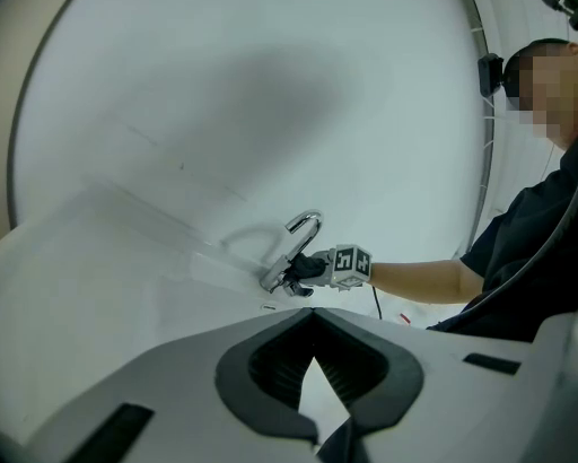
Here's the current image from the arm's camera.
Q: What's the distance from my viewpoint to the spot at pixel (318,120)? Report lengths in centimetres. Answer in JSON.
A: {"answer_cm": 37.2}
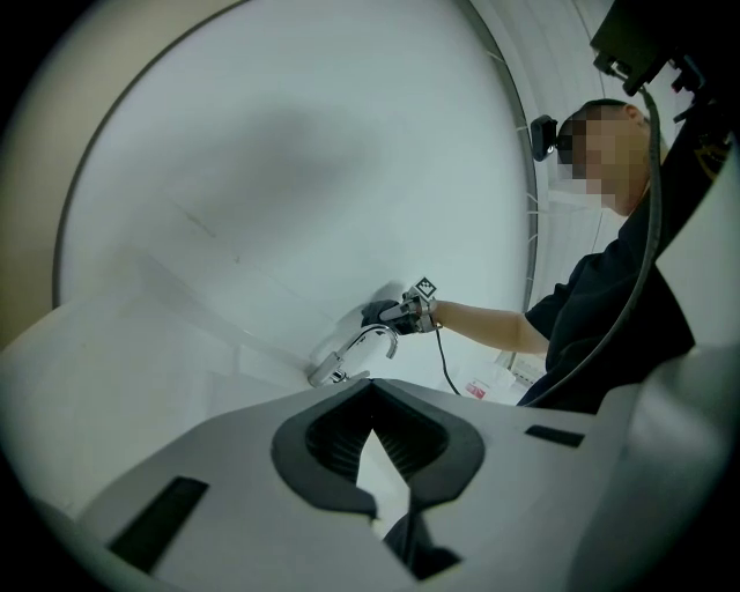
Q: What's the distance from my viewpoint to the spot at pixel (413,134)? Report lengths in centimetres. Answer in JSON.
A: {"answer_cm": 40.9}
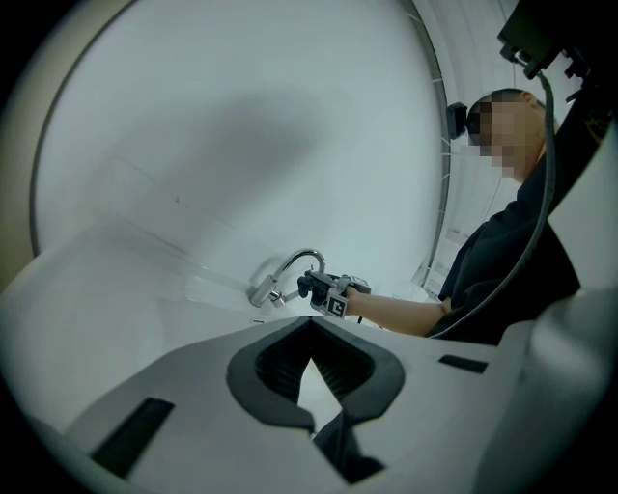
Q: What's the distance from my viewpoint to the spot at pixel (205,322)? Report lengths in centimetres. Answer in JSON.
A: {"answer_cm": 29.2}
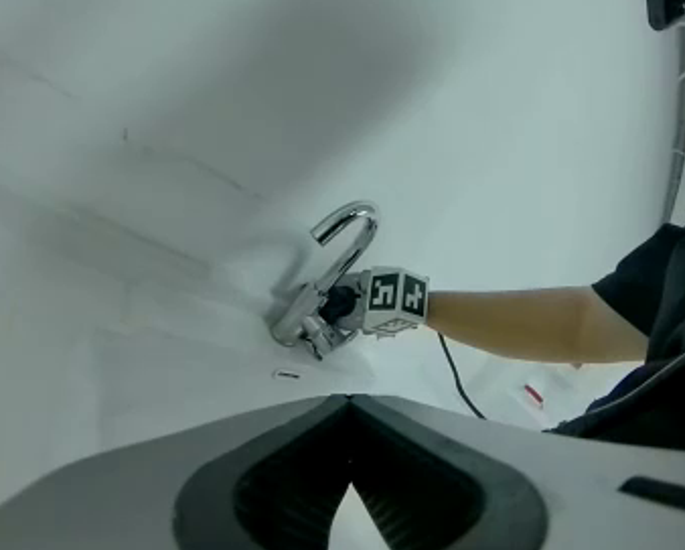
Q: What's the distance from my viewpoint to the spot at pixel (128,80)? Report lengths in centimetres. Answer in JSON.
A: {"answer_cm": 25.9}
